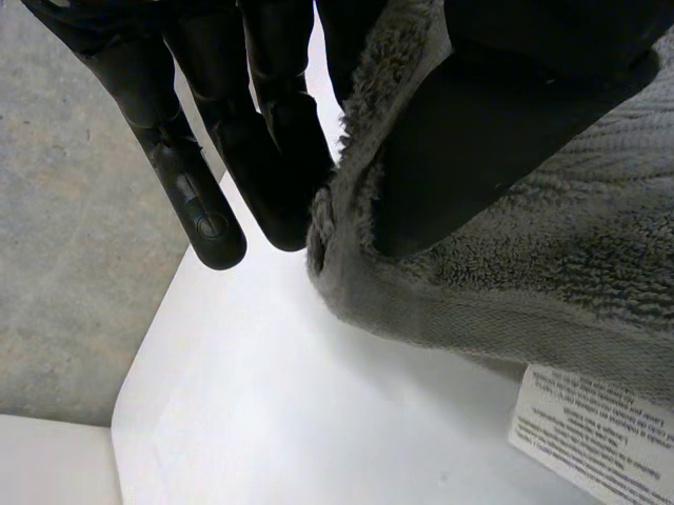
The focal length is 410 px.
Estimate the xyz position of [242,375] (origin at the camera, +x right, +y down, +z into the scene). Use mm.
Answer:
(-70, 88, 304)

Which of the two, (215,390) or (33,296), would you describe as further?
(33,296)

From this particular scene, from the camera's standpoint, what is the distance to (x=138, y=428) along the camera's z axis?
16.51 inches

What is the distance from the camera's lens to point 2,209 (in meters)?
0.423

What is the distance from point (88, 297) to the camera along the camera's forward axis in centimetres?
48.3

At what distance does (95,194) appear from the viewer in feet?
1.530

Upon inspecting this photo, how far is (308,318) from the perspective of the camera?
0.274 m

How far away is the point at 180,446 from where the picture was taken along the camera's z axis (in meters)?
0.332

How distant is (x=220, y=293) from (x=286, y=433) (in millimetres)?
199

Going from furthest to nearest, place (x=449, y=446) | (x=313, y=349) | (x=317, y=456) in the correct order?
(x=313, y=349), (x=317, y=456), (x=449, y=446)

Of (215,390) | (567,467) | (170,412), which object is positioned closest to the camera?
(567,467)

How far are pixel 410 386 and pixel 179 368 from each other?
28.7 centimetres

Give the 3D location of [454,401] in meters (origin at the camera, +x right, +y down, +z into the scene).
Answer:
(0.048, 0.060, 0.169)

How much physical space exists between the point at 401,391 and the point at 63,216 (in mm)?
437

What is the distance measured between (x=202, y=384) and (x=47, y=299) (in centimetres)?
24.8

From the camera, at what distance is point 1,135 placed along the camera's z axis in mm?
412

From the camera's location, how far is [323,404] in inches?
8.96

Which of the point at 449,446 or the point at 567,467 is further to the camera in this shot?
the point at 449,446

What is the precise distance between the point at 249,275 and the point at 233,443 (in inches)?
5.83

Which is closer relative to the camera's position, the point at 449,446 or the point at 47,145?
the point at 449,446

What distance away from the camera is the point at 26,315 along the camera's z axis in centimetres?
45.2

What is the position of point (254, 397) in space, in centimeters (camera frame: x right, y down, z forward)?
(-5.7, 9.6, 27.9)

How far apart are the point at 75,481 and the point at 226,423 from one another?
21.4cm
